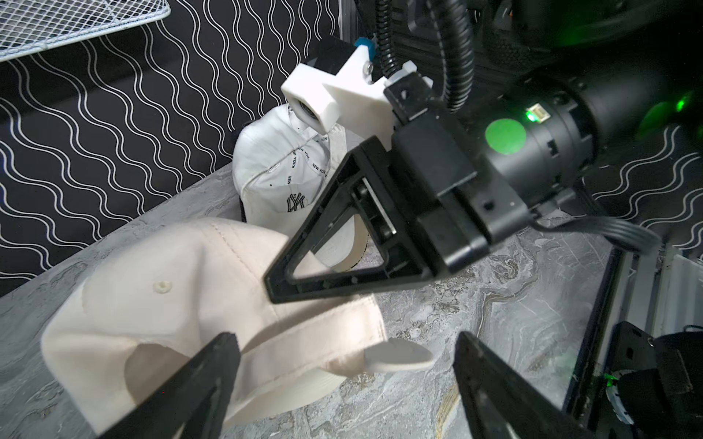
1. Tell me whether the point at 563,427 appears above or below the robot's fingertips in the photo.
below
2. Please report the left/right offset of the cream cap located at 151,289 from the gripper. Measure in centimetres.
left 10.3 cm
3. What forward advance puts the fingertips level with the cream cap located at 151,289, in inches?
~1.4 in
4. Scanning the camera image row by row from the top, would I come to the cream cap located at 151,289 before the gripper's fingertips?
yes
